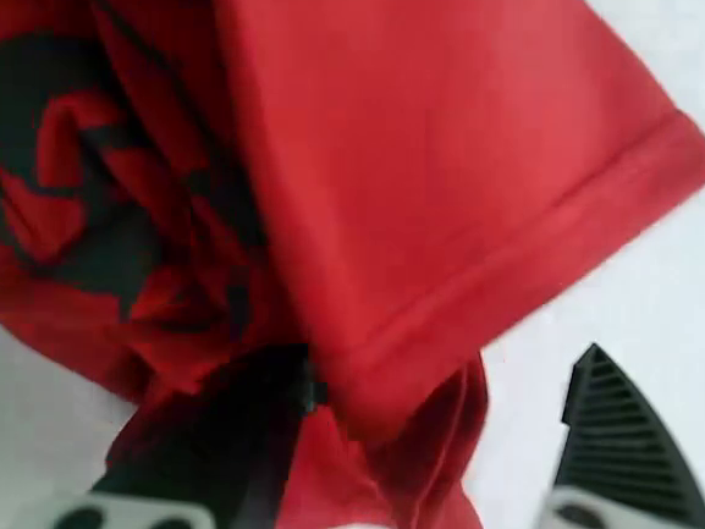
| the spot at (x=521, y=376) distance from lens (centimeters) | 15.9 |
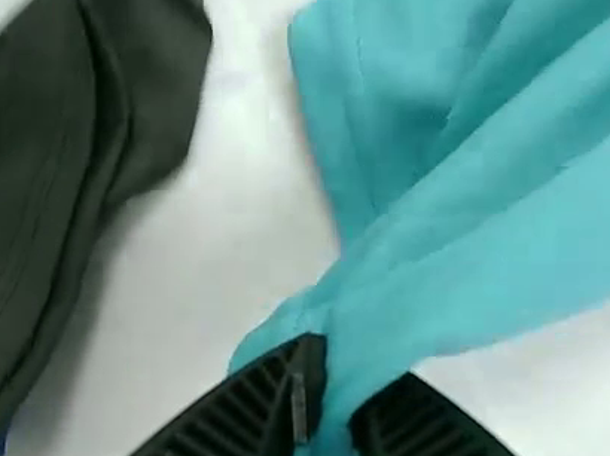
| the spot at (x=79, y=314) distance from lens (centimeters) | 24.5 |
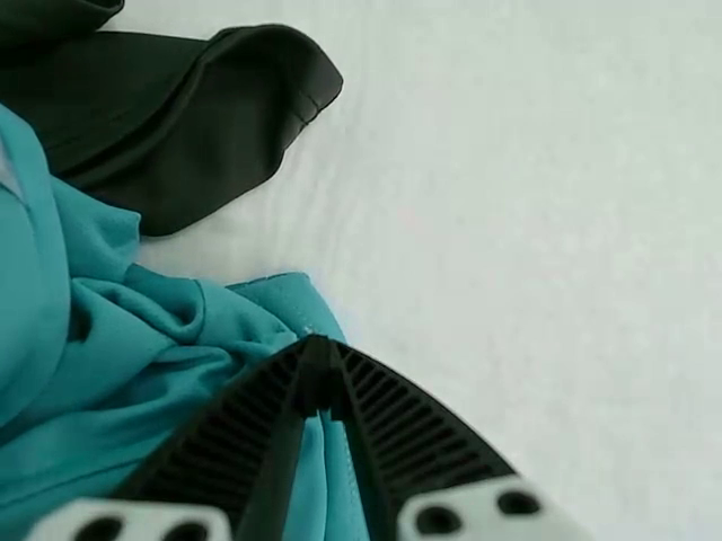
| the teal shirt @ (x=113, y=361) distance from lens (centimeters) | 12.6 |
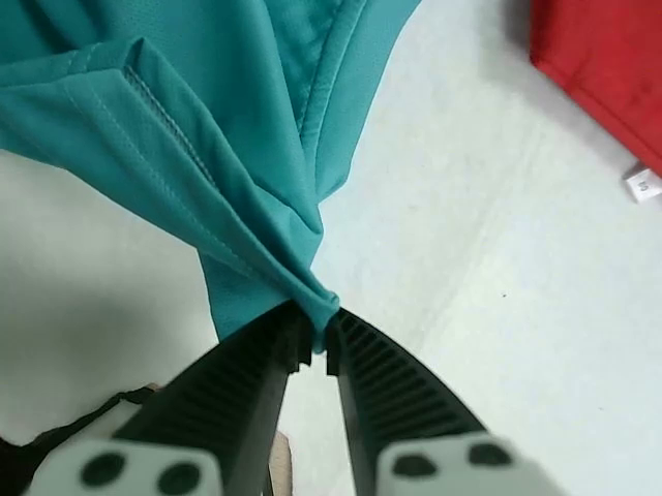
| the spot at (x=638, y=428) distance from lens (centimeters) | 23.9 |
